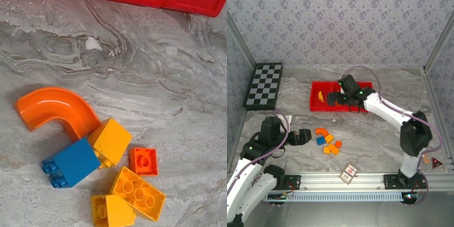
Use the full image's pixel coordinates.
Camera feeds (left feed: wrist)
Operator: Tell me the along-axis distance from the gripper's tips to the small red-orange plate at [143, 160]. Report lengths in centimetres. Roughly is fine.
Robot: Estimated 20 centimetres.
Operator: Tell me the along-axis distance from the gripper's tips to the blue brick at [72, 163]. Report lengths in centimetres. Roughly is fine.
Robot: Estimated 14 centimetres.
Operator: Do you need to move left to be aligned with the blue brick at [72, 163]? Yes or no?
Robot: Yes
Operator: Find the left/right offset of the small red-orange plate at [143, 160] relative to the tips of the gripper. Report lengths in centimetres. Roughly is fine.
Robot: Just about 5 centimetres to the right.
